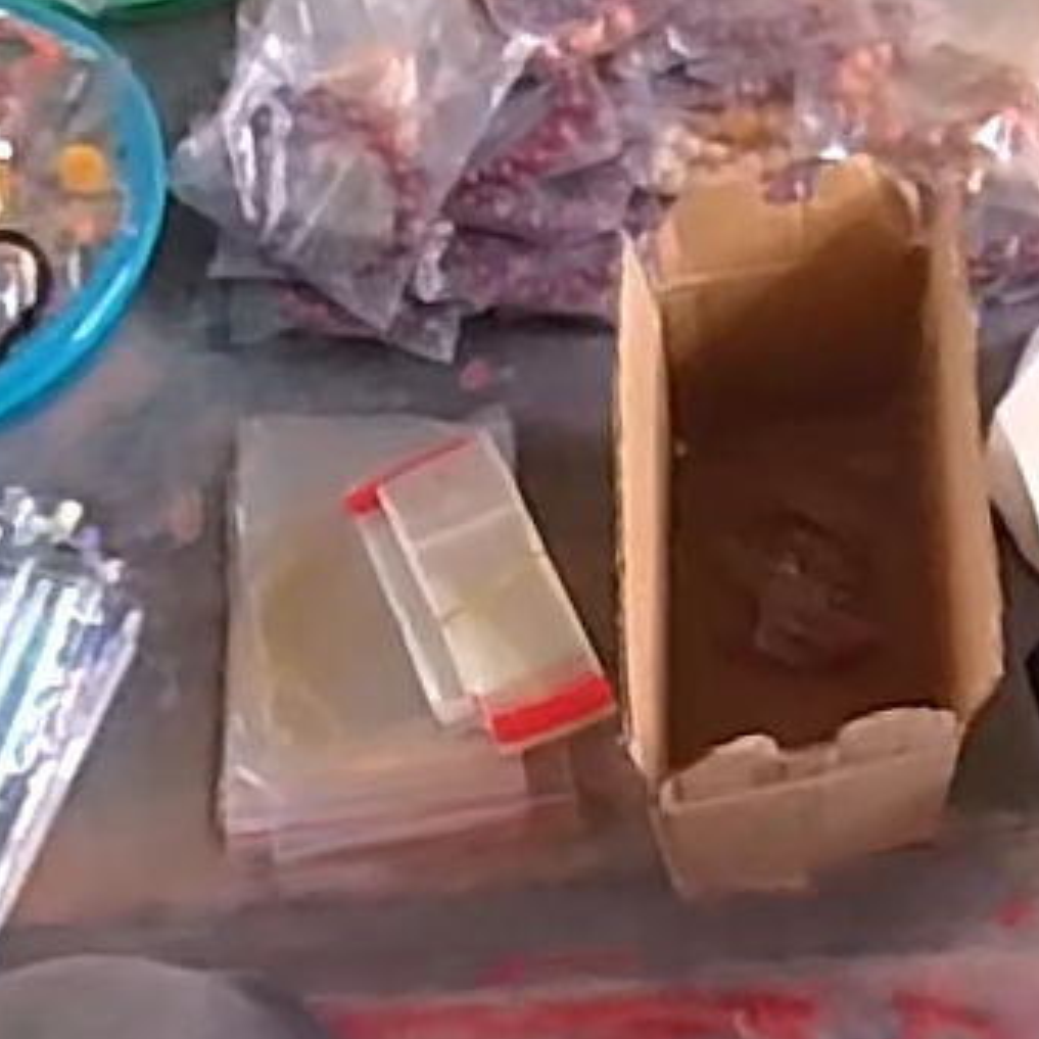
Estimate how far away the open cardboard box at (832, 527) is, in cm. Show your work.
Opposite edges: (747, 172), (804, 888)
True size ≈ 26.6 cm
Size in the image = √((804 - 747)² + (888 - 172)²) = 718 px
Focal length ≈ 1810 px
Depth = focal length × true size / size in the image = 1810 × 26.6 / 718 = 67.1 cm
